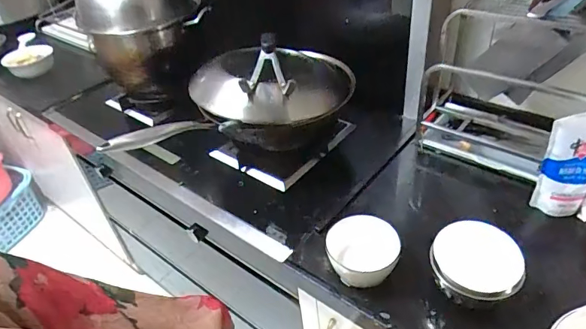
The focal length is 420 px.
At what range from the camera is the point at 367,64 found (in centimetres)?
96.7

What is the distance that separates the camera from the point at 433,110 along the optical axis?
903 millimetres

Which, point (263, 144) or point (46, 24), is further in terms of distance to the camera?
point (46, 24)

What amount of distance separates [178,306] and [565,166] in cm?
64.0

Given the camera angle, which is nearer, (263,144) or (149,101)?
(263,144)

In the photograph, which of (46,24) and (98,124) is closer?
(98,124)

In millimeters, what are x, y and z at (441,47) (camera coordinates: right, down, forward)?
(301, -237, 848)

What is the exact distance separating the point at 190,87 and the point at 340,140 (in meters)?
0.358

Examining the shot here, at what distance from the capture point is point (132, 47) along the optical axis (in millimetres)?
1064

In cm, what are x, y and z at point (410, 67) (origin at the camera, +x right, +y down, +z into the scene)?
(25.9, -21.4, 92.1)

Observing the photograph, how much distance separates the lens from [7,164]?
2.022 meters

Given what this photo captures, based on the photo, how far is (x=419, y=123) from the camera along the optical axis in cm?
90.2

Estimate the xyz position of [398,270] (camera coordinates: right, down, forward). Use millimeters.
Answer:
(191, 193, 758)

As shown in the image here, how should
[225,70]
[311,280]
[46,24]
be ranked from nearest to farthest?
[311,280]
[225,70]
[46,24]

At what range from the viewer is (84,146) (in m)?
1.273

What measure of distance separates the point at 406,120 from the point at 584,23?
15.10 inches

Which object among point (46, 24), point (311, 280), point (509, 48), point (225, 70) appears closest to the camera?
point (311, 280)

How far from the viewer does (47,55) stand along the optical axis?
60.67 inches

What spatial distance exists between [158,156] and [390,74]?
585 millimetres

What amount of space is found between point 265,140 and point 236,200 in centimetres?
13.6

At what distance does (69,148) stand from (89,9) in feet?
1.512

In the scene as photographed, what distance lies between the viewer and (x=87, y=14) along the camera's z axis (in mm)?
1114

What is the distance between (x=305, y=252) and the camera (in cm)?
70.8
